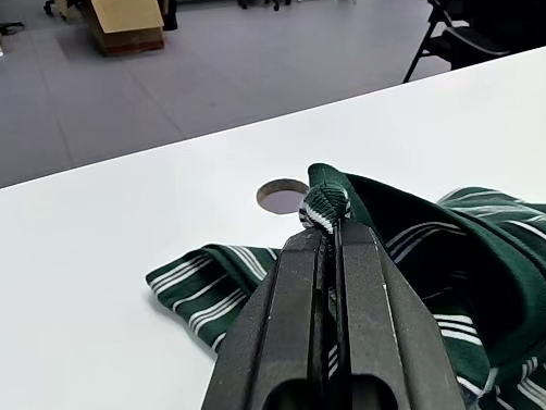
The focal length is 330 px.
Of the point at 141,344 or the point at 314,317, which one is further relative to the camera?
the point at 141,344

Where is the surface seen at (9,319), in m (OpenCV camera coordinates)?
(-0.162, 0.071, 0.218)

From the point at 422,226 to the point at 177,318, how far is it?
16.4cm

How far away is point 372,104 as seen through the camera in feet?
1.385

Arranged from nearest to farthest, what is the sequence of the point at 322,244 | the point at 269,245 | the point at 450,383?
the point at 450,383, the point at 322,244, the point at 269,245

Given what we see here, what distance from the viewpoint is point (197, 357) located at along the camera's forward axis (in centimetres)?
19.2

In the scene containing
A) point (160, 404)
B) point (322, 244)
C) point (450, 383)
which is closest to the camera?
point (450, 383)

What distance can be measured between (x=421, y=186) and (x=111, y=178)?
28.9 centimetres

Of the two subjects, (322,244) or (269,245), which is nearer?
(322,244)

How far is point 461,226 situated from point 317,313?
0.223 feet

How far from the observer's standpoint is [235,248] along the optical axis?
0.728 ft

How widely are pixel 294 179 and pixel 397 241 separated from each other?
0.704ft

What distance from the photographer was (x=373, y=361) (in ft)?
0.174

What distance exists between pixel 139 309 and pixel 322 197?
17.1 cm

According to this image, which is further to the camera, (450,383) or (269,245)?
(269,245)

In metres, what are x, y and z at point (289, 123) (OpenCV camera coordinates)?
(0.020, -0.095, 0.388)

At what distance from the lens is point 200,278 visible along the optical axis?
21.9cm

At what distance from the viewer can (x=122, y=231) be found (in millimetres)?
271

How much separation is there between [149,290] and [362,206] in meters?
0.173

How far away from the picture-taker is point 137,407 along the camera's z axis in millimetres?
176

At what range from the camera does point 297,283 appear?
69 mm

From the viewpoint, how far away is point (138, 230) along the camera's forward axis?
27.1 cm

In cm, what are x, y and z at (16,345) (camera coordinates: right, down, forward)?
(-15.0, 8.3, 20.5)
